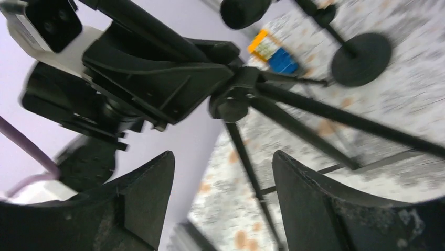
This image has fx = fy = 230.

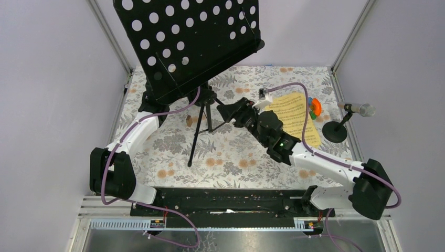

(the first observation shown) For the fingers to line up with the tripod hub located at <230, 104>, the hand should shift 6 millimeters right.
